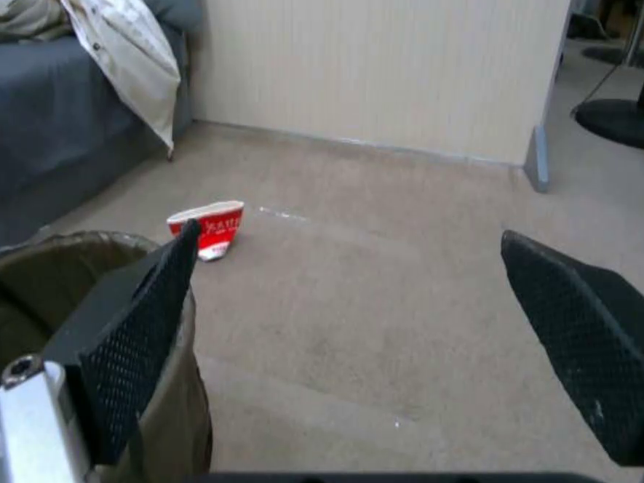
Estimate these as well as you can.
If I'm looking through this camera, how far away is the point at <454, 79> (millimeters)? I'd estimate 1114 millimeters.
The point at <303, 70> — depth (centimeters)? Maybe 121.3 centimeters.
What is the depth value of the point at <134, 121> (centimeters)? I'd say 102.1 centimeters.
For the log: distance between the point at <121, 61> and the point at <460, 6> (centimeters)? Straight line: 94.9 centimeters.
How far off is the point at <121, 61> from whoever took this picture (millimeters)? Estimated at 931 millimeters.
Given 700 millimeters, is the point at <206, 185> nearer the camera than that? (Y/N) N.
